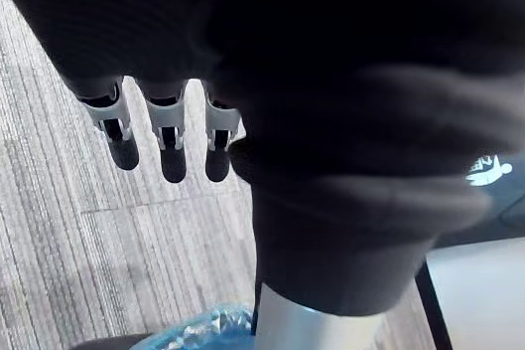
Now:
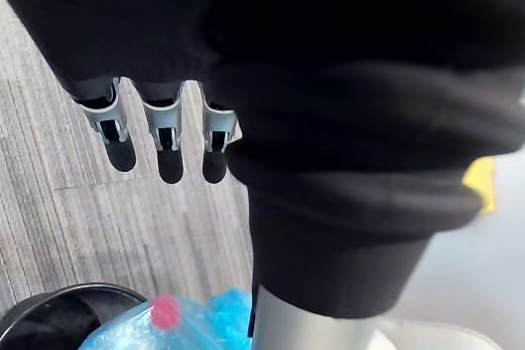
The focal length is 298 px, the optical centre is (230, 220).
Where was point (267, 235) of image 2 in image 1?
on the gripper
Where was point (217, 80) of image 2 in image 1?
on the gripper
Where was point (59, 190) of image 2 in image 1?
[87, 213]
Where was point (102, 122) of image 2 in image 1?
on the gripper
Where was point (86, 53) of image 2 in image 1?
on the gripper
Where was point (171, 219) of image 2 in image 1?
[229, 250]
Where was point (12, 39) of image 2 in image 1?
hidden
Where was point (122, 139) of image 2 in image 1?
on the gripper
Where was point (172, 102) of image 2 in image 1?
on the gripper
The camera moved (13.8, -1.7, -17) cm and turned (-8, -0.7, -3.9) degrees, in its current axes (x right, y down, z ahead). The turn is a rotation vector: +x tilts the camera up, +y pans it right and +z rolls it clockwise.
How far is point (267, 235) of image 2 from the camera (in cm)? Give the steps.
In image 1: it moves with the camera, so can't triangulate
Depth by eye ~ 6.7 cm
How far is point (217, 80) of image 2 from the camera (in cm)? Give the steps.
In image 1: it moves with the camera, so can't triangulate
Depth by eye ~ 6.3 cm
